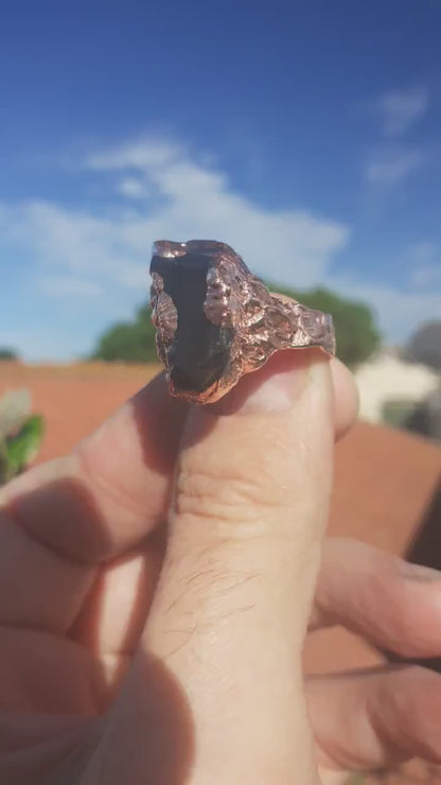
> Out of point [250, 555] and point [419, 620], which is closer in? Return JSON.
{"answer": "point [250, 555]"}
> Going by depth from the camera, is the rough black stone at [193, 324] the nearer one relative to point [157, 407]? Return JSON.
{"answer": true}
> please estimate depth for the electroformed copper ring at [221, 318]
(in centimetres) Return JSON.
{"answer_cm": 13.7}
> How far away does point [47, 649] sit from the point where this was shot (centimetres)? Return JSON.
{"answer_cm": 18.5}
